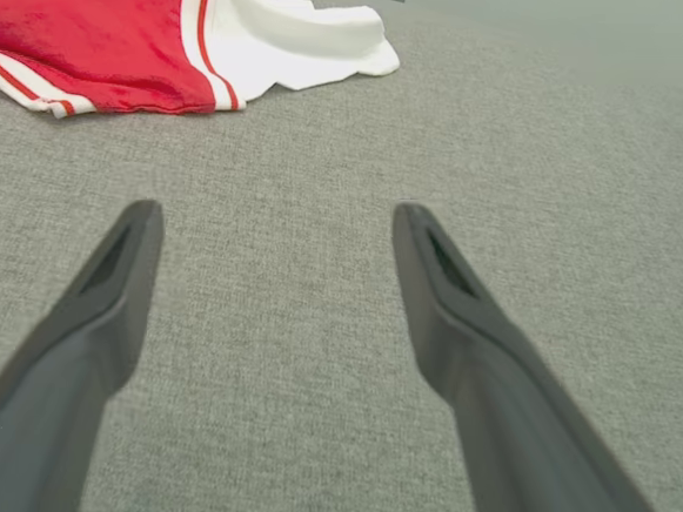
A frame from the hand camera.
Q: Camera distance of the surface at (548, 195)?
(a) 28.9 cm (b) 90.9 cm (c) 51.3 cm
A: (a) 28.9 cm
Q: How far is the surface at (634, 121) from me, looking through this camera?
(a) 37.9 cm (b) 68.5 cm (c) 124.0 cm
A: (a) 37.9 cm
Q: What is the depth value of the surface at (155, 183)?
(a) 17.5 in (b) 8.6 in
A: (b) 8.6 in
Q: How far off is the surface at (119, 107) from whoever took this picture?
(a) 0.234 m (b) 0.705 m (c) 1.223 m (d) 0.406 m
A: (a) 0.234 m
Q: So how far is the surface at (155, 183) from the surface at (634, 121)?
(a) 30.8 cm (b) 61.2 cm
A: (a) 30.8 cm
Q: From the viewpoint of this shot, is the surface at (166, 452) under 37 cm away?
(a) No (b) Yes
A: (b) Yes
